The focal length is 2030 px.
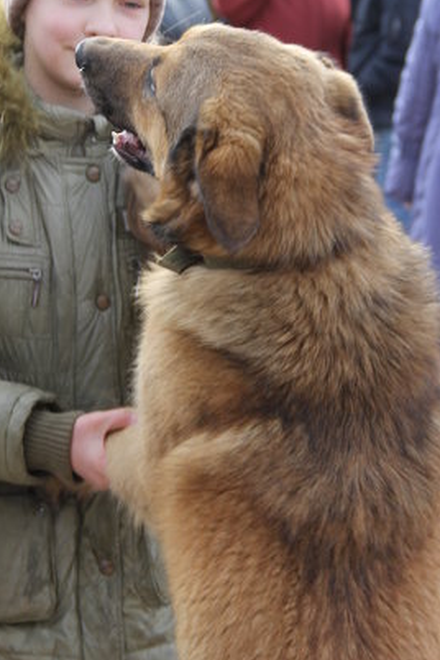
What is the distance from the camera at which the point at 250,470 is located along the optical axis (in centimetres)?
250

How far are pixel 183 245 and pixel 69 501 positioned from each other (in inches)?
17.8

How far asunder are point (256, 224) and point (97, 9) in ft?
1.82

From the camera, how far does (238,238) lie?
99.9 inches

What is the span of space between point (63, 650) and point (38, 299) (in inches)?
19.7

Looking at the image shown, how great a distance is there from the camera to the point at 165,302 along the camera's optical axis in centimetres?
269

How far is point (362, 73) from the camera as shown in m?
9.45

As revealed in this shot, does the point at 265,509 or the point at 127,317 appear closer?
the point at 265,509

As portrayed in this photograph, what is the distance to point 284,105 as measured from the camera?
8.75 ft

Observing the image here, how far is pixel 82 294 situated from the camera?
9.48ft

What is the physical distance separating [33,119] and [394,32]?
6667 millimetres

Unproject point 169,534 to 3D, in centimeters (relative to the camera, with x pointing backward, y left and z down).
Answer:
(-257, 6, 26)

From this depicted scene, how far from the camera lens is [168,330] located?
265 cm

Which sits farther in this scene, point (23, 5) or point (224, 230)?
point (23, 5)

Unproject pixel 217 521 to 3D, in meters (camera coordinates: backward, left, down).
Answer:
(-2.51, 0.00, 0.24)

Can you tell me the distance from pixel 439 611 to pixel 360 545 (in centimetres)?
15

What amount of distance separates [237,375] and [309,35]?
705 cm

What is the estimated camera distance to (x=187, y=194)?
8.64 feet

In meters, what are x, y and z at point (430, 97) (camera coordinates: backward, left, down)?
(-7.76, -0.80, -0.88)

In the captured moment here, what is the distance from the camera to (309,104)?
2.69 m
